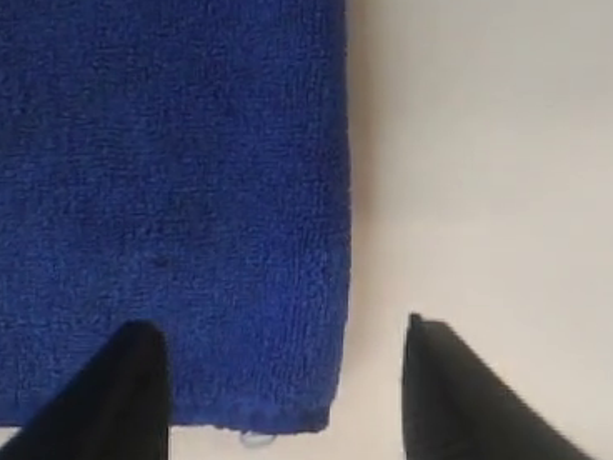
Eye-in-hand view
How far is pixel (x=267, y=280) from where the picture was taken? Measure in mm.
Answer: about 172 millimeters
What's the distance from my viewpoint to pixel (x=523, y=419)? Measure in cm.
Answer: about 9.1 centimeters
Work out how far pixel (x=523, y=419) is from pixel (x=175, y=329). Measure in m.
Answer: about 0.098 meters
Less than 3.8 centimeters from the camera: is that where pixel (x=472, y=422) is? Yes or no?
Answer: no
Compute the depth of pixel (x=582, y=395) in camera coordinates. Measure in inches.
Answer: about 7.8 inches
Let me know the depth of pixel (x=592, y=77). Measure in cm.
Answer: about 18.4 centimeters
